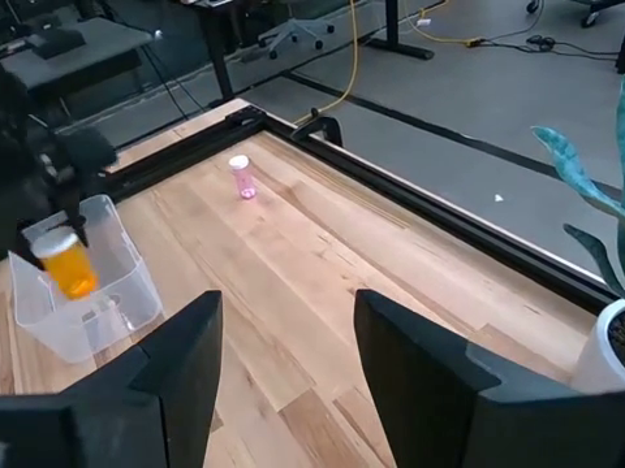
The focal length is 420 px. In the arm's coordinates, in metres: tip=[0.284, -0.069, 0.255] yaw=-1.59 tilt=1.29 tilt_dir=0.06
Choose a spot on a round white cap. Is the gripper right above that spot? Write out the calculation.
Round white cap: at (56, 239)
Where the gripper would land: below the picture
Offset right in the picture ≈ -0.217 m
Offset up in the picture ≈ 0.215 m
Picture right, in the arm's axes = (cos(yaw), sin(yaw)) = (cos(-1.59), sin(-1.59)) = (-0.019, -1.000)
Picture up, in the arm's axes = (-sin(yaw), cos(yaw)) = (1.000, -0.019)
Move = offset right · picture right + offset up · picture up = -0.217 · (-0.019, -1.000) + 0.215 · (1.000, -0.019) = (0.219, 0.213) m
Target = tip + move = (0.284, -0.069) + (0.219, 0.213) = (0.503, 0.144) m
Length of the move = √(0.219² + 0.213²) = 0.305 m
Lined up (within 0.02 m)? 0.305 ≥ 0.02, so no
